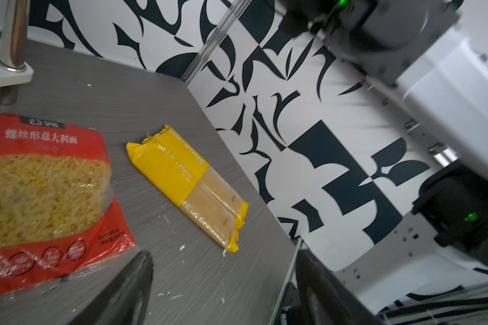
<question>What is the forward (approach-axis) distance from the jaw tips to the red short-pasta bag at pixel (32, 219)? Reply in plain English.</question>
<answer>The forward distance from the fingertips along the gripper's pointing direction to the red short-pasta bag at pixel (32, 219) is 10.4 centimeters.</answer>
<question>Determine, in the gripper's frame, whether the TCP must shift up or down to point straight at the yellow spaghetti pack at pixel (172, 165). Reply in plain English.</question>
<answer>In the gripper frame, the vertical direction toward the yellow spaghetti pack at pixel (172, 165) is down.</answer>
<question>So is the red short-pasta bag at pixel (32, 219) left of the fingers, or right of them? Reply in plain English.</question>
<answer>Relative to the gripper, the red short-pasta bag at pixel (32, 219) is on the left.</answer>
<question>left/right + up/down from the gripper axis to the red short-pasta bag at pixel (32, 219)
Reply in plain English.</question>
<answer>Aligning the claw with the red short-pasta bag at pixel (32, 219) in the gripper's own frame takes 21.1 centimeters to the left and 7.7 centimeters down.</answer>
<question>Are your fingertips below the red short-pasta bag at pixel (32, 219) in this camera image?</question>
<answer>Yes.</answer>
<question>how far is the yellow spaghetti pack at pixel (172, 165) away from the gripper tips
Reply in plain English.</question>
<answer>Distance from the claw tips to the yellow spaghetti pack at pixel (172, 165) is estimated at 36.1 centimeters.</answer>
